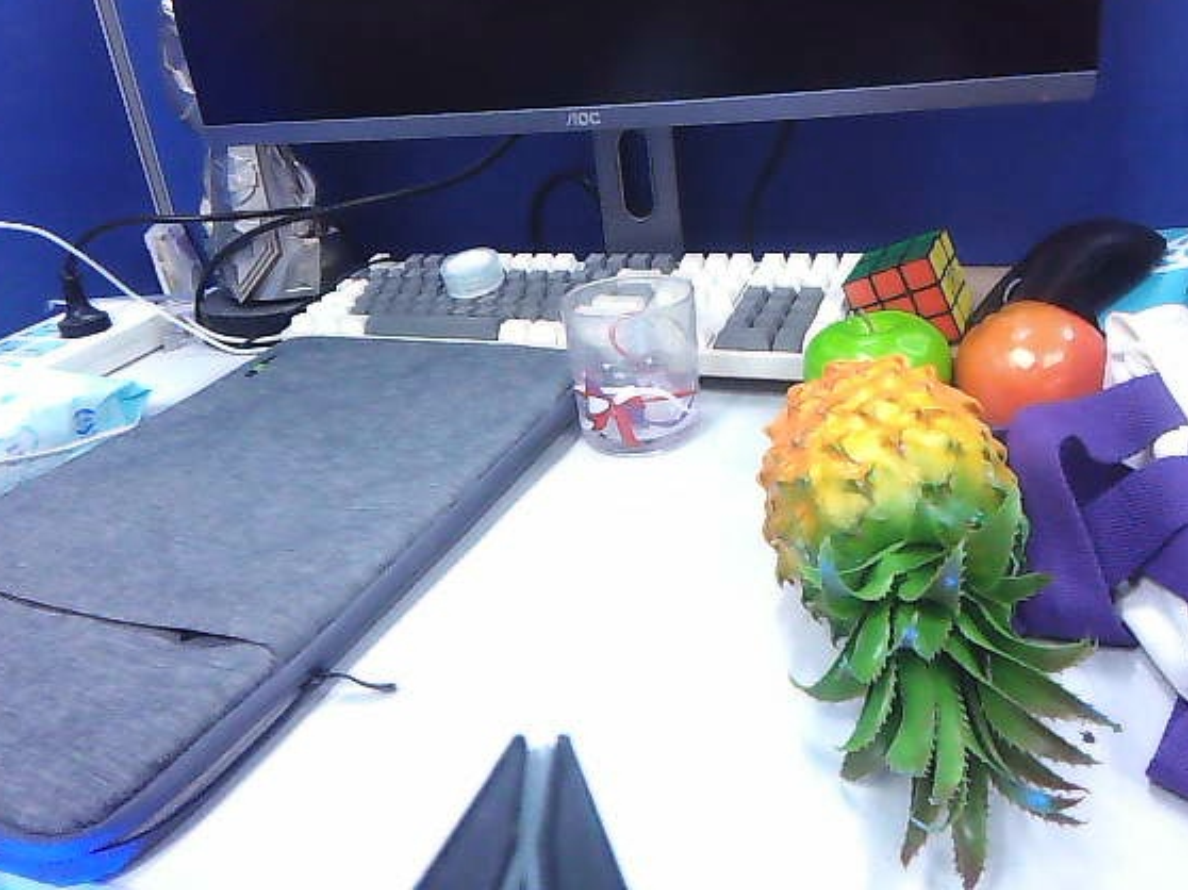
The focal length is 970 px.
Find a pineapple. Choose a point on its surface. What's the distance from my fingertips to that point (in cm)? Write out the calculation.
Where the fingertips would meet: pixel (539, 752), depth ~ 9.6 cm
Pineapple: pixel (878, 467), depth ~ 33.8 cm
Ahead = object depth - fingertip depth = 33.8 - 9.6 = 24.2 cm
Right of the fingertips ~ 9.6 cm
Down from the fingertips ~ -0.5 cm
Total distance = sqrt(ahead**2 + right**2 + down**2) = sqrt(24.2**2 + 9.6**2 + (-0.5)**2) = 26.0 cm
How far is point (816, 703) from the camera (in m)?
0.370
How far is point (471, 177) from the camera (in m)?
0.840
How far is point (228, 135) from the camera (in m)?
0.737
